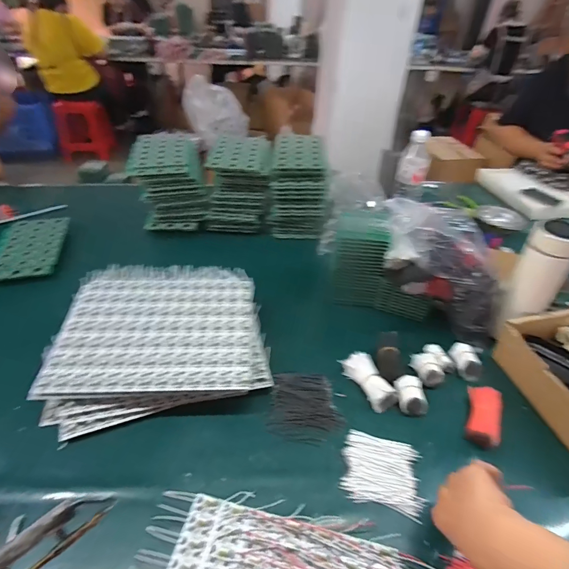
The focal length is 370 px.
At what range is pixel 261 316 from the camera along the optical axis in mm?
994

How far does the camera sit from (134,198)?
832 millimetres

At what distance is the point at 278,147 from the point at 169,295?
18.02 inches

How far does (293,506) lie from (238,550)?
7.9cm

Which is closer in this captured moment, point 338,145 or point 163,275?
point 163,275

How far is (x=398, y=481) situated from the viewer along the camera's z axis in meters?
0.484

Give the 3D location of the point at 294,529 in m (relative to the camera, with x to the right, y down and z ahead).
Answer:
(0.012, 0.288, 0.438)

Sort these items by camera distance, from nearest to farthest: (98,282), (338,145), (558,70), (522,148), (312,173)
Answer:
(98,282), (312,173), (558,70), (522,148), (338,145)

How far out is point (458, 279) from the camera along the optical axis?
1.983ft

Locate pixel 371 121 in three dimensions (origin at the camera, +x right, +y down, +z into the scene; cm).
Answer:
(41.4, -77.3, 177.0)

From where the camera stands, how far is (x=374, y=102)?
1.720 meters

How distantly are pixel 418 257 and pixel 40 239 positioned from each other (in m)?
0.799

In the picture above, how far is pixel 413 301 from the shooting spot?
0.703 metres

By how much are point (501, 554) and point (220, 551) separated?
286 mm

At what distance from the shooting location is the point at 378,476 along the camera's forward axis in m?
0.489

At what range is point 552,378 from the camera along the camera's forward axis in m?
0.529

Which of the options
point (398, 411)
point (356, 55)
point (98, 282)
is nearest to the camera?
point (398, 411)

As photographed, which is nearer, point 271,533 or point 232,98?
point 271,533

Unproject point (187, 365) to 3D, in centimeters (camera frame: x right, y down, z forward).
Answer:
(-14.3, 12.0, 55.0)

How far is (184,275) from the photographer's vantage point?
0.720 metres

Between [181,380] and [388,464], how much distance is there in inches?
12.11

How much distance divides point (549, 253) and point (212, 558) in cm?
61.8

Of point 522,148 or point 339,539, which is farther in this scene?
point 522,148
